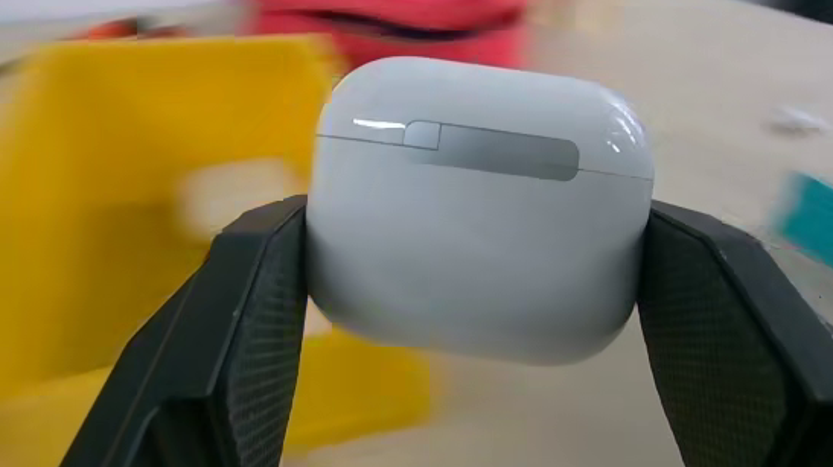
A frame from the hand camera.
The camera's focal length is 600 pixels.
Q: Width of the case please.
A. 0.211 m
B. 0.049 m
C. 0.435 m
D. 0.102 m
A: B.
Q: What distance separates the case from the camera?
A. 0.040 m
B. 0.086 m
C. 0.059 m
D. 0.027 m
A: B.
